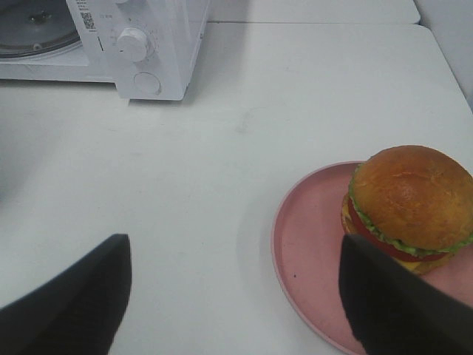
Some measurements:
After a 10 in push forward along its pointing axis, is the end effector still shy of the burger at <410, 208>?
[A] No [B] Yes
A

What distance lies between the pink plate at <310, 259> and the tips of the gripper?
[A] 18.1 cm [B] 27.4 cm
B

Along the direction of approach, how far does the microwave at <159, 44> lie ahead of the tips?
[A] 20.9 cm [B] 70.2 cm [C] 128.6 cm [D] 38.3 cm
D

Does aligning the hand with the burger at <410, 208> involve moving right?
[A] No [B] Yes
B

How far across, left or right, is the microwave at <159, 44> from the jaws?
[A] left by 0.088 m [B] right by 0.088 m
A

